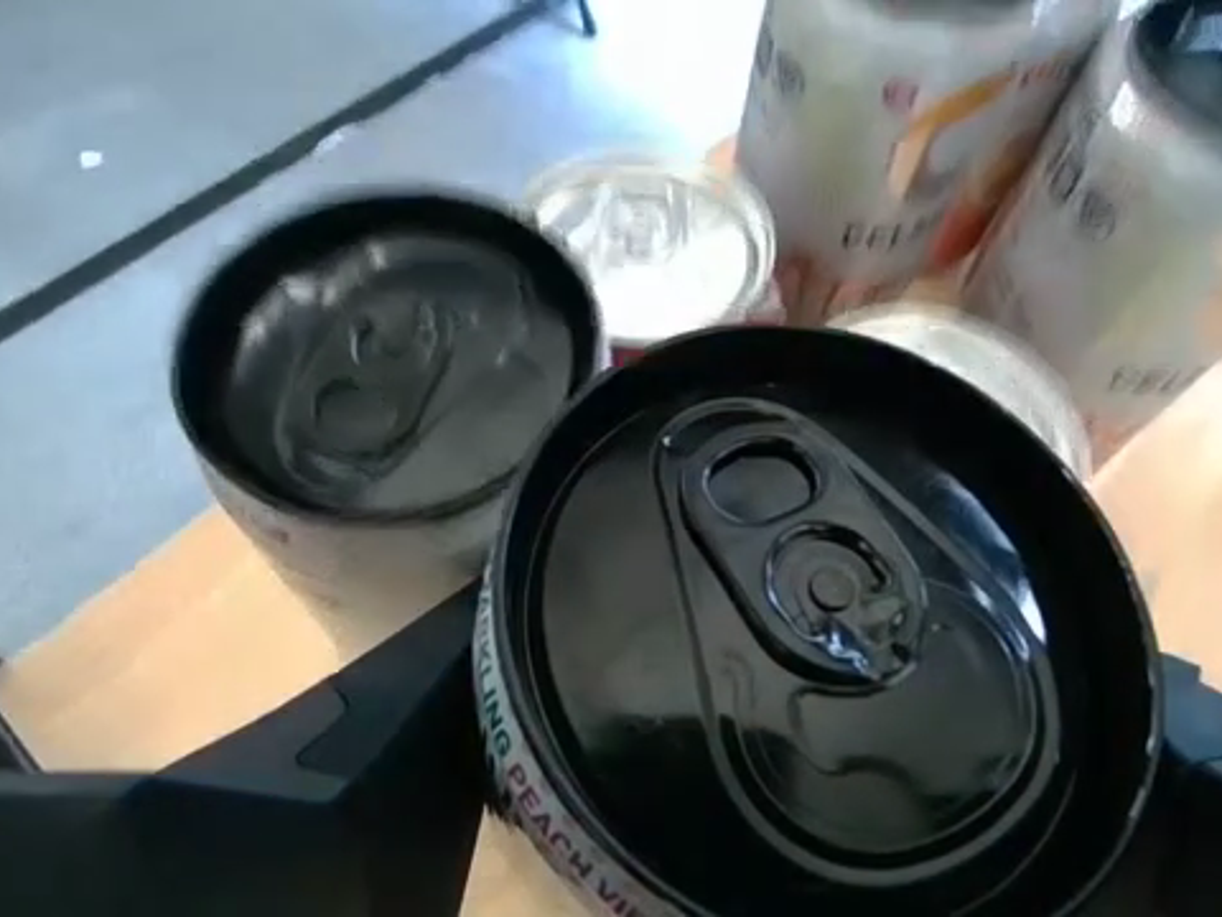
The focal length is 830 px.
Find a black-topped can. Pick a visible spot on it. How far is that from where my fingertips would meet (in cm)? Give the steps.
Where the fingertips would meet: at (707, 611), depth ≈ 11.0 cm
Black-topped can: at (818, 701), depth ≈ 7.4 cm
Forward = object depth − fingertip depth = 7.4 − 11.0 = -3.6 cm
Right of the fingertips ≈ 0.7 cm
Down from the fingertips ≈ 0.2 cm
Total distance = √(forward² + right² + down²) = √((-3.6)² + 0.7² + 0.2²) = 3.7 cm
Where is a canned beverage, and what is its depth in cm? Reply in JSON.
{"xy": [905, 87], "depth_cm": 16.5}
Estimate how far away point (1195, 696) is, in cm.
7.0
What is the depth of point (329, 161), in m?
1.728
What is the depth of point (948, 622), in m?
0.078
